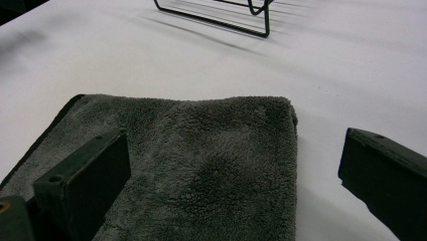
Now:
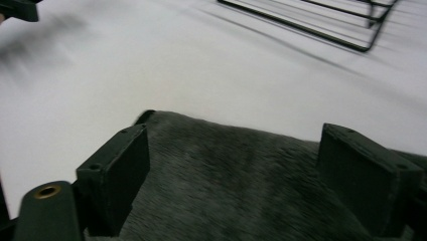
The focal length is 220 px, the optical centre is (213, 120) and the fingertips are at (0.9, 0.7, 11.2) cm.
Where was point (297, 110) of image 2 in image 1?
[207, 85]
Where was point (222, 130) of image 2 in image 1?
[134, 100]
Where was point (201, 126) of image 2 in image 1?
[119, 99]
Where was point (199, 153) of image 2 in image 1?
[114, 119]
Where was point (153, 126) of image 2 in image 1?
[82, 104]
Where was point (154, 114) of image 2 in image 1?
[85, 96]
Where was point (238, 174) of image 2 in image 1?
[141, 131]
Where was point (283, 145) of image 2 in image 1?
[178, 106]
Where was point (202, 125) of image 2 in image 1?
[120, 99]
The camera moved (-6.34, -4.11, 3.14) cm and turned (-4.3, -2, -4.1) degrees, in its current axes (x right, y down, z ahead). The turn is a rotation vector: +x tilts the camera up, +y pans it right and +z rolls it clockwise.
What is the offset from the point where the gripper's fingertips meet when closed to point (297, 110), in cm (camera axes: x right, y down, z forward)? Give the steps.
Match in image 1: (207, 85)
Lens distortion: small
Corrected for the turn = (207, 85) rotated by (4.3, 2, 4.1) degrees = (218, 68)
Disparity in x = 218 - 297 = -79 px
Pixels from centre = 218 - 213 = 5 px
Depth = (focal length × move right - pixels from centre × move ahead) / disparity = (220 × (-6.34) - 5 × 3.14) / (-79) = (-1394.8 - 15.7) / (-79) = -1410.5 / (-79) = 17.9 cm
Right of the camera = (x - centre x) × depth / focal length = (297 - 213) × 17.9 / 220 = 6.8 cm
Down from the camera = (y - centre y) × depth / focal length = (110 - 120) × 17.9 / 220 = -0.8 cm
Offset = (right, down, depth) - fingertips = (6.8, -0.8, 17.9) - (0.9, 0.7, 11.2) = (5.9, -1.5, 6.7) cm
If I closed now, would that point be between the fingertips? no
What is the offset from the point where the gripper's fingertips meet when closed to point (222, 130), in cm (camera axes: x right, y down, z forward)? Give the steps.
Match in image 1: (134, 100)
Lens distortion: small
Corrected for the turn = (134, 100) rotated by (4.3, 2, 4.1) degrees = (144, 78)
Disparity in x = 144 - 222 = -78 px
Pixels from centre = 144 - 213 = -69 px
Depth = (focal length × move right - pixels from centre × move ahead) / disparity = (220 × (-6.34) - (-69) × 3.14) / (-78) = (-1394.8 - (-216.66)) / (-78) = -1178.14 / (-78) = 15.1 cm
Right of the camera = (x - centre x) × depth / focal length = (222 - 213) × 15.1 / 220 = 0.6 cm
Down from the camera = (y - centre y) × depth / focal length = (130 - 120) × 15.1 / 220 = 0.7 cm
Offset = (right, down, depth) - fingertips = (0.6, 0.7, 15.1) - (0.9, 0.7, 11.2) = (-0.3, 0.0, 3.9) cm
If I closed now, would that point be between the fingertips? no
